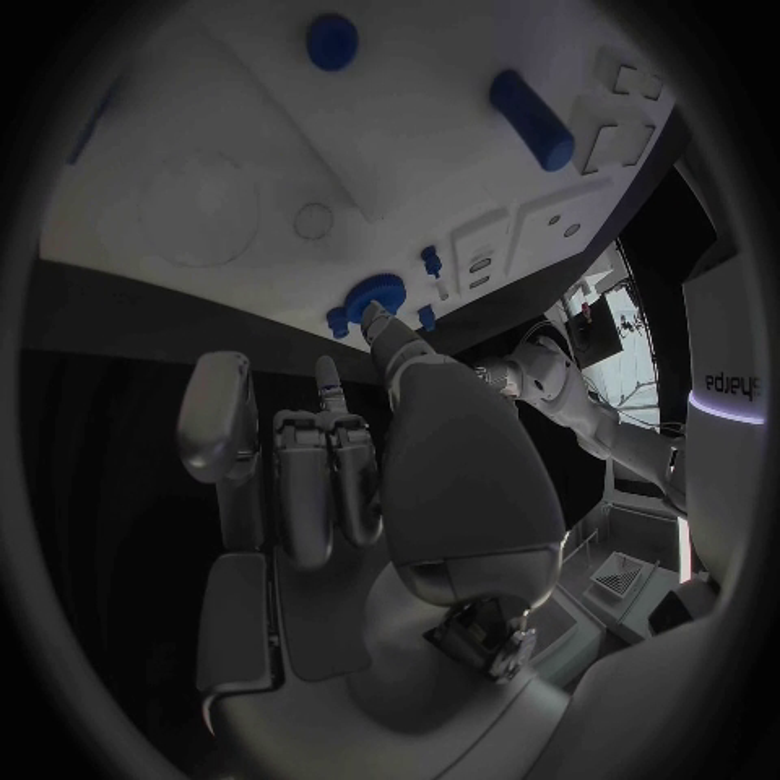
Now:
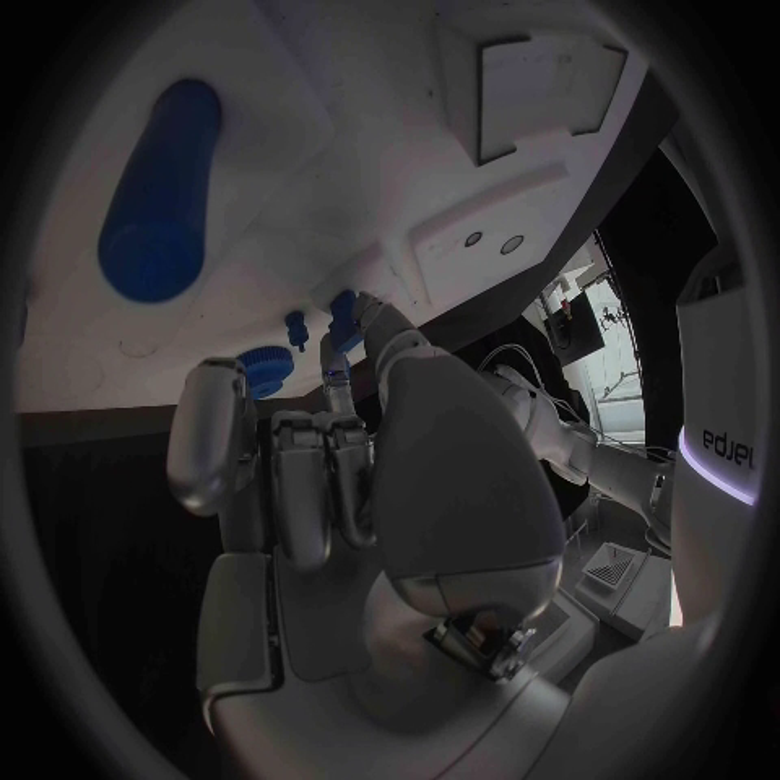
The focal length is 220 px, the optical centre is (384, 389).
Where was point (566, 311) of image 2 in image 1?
[586, 314]
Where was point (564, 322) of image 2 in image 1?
[584, 325]
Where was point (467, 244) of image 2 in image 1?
[545, 225]
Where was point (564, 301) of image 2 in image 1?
[585, 304]
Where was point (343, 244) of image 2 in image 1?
[489, 203]
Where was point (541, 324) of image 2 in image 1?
[562, 326]
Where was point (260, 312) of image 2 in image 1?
[416, 237]
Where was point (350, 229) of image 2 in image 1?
[497, 195]
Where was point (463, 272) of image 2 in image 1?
[535, 247]
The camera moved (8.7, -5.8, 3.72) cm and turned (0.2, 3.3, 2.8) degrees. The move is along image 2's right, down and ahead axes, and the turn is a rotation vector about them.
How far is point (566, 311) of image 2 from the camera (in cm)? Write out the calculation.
Match in image 1: (586, 314)
Lens distortion: too large to triangulate
Depth by eye ≈ 120.9 cm
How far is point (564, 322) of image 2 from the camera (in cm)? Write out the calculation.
Match in image 1: (584, 325)
Lens distortion: too large to triangulate
Depth by eye ≈ 126.3 cm
